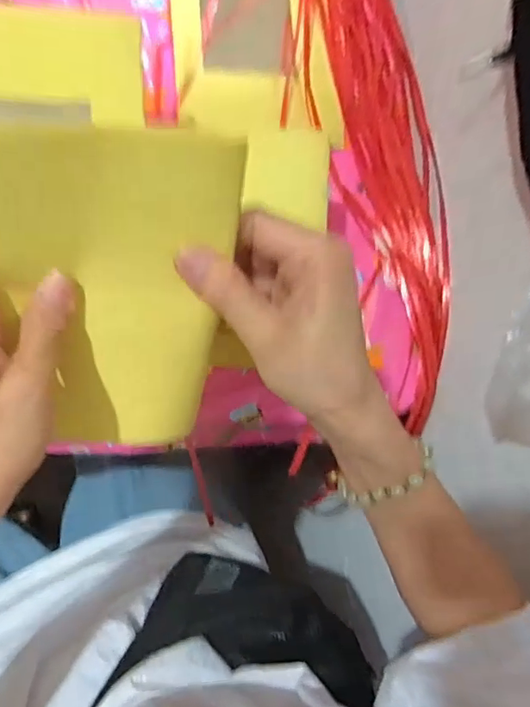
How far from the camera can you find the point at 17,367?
8.67 inches

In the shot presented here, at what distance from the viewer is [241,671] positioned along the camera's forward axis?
392mm

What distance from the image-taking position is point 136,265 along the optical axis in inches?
10.00

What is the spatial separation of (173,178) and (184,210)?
0.046 ft

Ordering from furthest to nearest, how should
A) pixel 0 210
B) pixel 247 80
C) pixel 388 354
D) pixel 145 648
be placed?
pixel 247 80 → pixel 388 354 → pixel 145 648 → pixel 0 210

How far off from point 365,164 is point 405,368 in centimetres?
19.9

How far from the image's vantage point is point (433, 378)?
504 millimetres

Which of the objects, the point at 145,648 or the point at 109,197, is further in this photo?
the point at 145,648

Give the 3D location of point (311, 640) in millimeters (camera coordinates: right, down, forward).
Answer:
(40, 245, 408)

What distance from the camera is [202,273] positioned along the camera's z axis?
25.6cm

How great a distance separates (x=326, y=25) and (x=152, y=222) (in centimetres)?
43.7

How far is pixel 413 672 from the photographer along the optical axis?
1.073 feet

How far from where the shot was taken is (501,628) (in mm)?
312

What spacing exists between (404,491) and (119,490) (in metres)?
0.384

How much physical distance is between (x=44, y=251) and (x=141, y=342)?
65mm

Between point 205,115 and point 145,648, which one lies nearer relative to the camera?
point 145,648

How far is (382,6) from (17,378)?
548 millimetres

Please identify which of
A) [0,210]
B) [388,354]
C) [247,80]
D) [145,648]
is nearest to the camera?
[0,210]

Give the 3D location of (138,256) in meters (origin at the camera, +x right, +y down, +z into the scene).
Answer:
(-0.062, -0.042, 0.252)

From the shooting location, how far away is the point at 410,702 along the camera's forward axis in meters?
0.324

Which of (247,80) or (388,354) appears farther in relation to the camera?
(247,80)

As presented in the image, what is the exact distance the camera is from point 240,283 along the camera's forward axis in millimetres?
256

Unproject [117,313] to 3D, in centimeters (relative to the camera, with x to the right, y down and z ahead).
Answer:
(-7.6, -1.8, 26.3)
